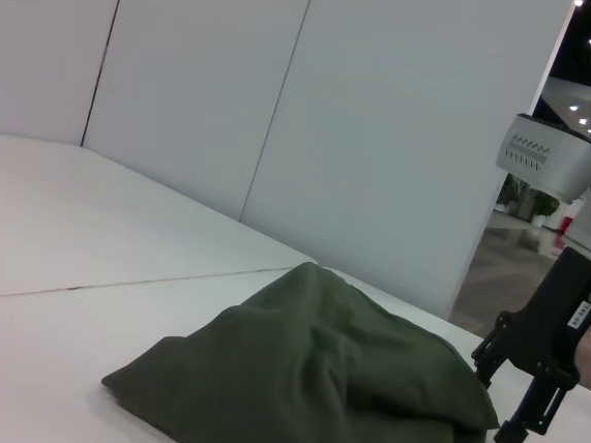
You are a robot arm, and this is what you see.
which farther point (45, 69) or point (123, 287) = point (45, 69)
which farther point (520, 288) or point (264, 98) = point (520, 288)
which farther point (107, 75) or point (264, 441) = point (107, 75)
